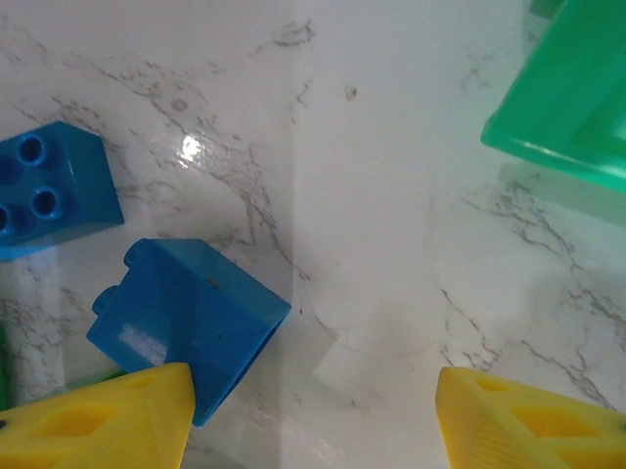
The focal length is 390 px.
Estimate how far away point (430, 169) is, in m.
0.118
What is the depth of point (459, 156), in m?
0.117
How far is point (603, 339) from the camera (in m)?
0.112
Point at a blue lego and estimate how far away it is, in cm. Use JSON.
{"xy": [183, 305], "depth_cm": 9.6}
